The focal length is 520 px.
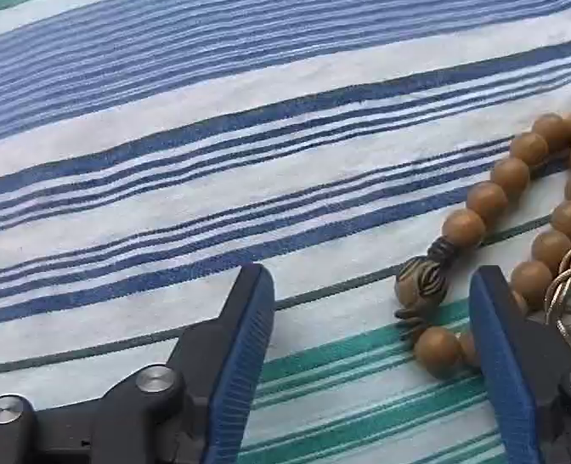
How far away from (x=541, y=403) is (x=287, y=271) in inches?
3.00

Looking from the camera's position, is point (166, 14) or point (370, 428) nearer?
point (370, 428)

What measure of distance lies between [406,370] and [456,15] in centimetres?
11.9

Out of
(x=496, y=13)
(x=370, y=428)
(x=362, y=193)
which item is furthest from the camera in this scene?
(x=496, y=13)

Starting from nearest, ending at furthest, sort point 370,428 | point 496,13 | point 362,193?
point 370,428 → point 362,193 → point 496,13

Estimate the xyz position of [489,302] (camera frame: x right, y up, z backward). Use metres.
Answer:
(0.041, -0.015, -0.101)

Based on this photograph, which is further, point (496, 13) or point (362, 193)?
point (496, 13)

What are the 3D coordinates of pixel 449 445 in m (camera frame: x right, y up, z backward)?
(0.038, -0.054, -0.117)

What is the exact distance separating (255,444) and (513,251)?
0.275ft

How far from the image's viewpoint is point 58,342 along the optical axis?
5.18 inches

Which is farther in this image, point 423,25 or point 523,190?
point 423,25

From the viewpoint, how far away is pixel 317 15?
0.164m

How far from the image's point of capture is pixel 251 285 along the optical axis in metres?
0.114

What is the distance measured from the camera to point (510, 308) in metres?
0.096

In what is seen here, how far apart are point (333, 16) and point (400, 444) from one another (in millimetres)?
132

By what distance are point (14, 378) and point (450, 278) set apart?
12.2cm

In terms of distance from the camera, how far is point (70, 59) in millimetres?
163

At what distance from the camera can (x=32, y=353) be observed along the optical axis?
13.1 cm

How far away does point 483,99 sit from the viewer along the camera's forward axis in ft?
0.490

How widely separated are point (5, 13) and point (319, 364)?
173mm

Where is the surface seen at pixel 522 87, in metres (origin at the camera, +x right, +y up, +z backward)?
(0.075, 0.045, -0.150)

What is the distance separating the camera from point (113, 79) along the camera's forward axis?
15.9 cm

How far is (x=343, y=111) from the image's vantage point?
151mm
